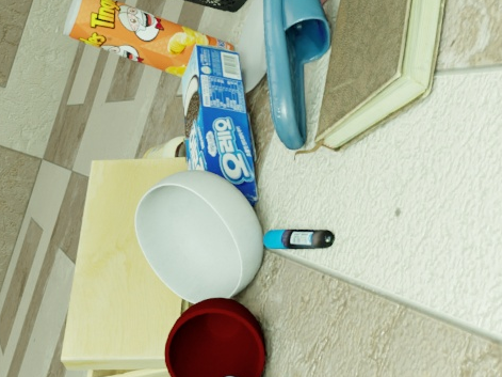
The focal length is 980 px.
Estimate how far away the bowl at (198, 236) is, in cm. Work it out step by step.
Endpoints: (195, 170), (195, 303)
True span: about 13.0 cm
Apparent span = 303 - 170 = 133 px
Depth = focal length * true span / apparent span = 980 * 13.0 / 133 = 95.8 cm
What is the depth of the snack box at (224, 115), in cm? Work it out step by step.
Endpoints: (236, 52), (249, 202)
True span: about 16.4 cm
Apparent span = sqrt((249 - 236)^2 + (202 - 52)^2) = 151 px
Depth = focal length * true span / apparent span = 980 * 16.4 / 151 = 106.4 cm
